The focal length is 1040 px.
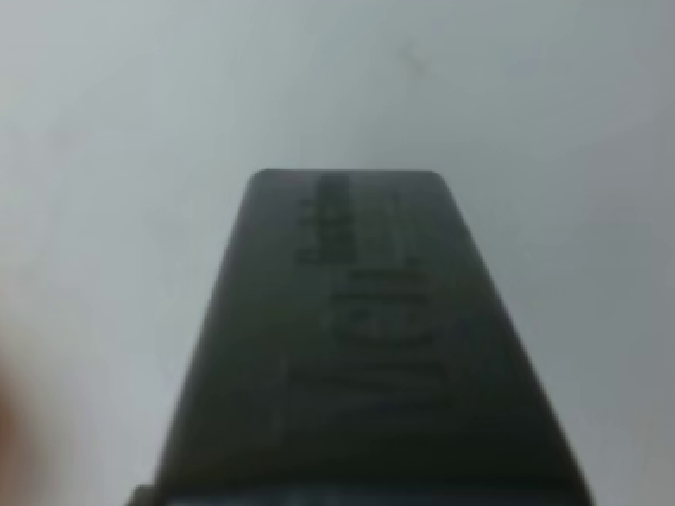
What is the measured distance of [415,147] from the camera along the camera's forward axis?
22.2 cm

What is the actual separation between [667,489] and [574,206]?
0.078 metres

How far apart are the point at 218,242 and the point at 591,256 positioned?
0.083 m

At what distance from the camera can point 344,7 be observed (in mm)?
212

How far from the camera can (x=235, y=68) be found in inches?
8.42

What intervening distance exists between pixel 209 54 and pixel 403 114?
0.042 metres

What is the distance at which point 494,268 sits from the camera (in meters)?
0.233

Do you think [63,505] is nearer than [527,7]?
No

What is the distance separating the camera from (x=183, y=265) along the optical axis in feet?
0.741

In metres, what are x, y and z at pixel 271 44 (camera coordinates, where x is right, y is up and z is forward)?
(-0.013, 0.042, 0.213)

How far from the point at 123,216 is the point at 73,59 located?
0.034 meters

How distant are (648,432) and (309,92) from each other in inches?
4.55

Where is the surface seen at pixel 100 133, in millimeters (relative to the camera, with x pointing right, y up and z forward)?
(-49, 25, 216)

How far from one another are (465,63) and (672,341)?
0.271 ft

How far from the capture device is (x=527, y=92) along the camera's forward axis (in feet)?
0.724

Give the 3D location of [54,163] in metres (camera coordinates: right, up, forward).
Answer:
(-0.059, 0.019, 0.217)

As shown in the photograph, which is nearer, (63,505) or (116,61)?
(116,61)

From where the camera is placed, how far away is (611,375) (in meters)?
0.244

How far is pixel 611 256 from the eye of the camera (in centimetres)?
23.5

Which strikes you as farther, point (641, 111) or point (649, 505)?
point (649, 505)

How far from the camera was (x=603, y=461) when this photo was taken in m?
0.252
